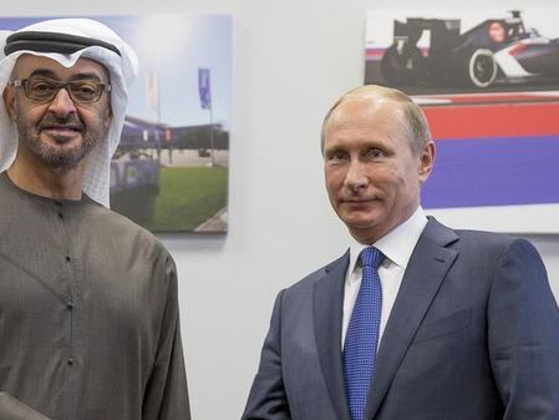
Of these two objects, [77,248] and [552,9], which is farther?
[552,9]

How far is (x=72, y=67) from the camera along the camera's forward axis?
2.47m

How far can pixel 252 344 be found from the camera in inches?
141

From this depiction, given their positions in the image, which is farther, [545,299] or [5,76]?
[5,76]

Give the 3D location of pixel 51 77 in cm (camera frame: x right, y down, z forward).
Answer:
(-50, -29, 246)

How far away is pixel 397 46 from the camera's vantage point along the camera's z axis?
362cm

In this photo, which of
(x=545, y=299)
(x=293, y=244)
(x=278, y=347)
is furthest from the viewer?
(x=293, y=244)

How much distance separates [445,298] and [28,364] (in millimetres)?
842

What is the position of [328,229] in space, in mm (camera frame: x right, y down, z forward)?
(153, 63, 3615)

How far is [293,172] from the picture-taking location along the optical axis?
364 cm

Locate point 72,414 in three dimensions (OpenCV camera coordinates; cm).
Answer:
(-42, 42, 228)

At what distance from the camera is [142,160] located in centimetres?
363

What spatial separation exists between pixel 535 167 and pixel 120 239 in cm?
156

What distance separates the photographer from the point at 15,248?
92.9 inches

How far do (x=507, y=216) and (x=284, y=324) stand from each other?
132 centimetres

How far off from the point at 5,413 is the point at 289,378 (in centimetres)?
58

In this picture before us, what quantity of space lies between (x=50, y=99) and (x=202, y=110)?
122cm

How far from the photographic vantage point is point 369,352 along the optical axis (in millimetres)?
2189

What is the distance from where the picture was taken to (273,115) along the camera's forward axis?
3.66m

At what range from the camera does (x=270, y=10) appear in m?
3.72

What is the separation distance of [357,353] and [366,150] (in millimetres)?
402

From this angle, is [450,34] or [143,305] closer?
[143,305]

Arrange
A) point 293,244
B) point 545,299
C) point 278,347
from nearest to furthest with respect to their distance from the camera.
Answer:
point 545,299 → point 278,347 → point 293,244
